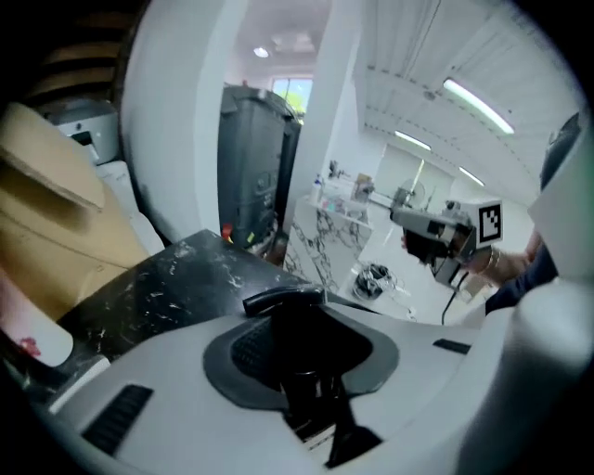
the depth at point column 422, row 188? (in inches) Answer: Roughly 169.1 in.
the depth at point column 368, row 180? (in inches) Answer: Roughly 195.6 in.
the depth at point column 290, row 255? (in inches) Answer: Roughly 39.0 in.
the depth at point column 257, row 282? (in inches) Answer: Roughly 8.6 in.
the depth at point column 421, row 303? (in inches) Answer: Roughly 49.1 in.
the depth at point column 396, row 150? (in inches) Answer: Roughly 168.8 in.
